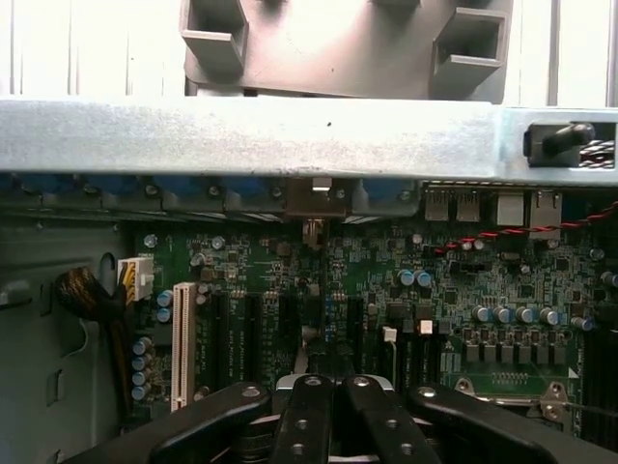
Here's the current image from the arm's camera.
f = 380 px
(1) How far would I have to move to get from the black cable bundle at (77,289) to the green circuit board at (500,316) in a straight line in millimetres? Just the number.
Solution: 221
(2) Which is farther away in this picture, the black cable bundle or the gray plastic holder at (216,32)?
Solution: gray plastic holder
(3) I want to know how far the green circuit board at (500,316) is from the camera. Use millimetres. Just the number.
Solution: 220
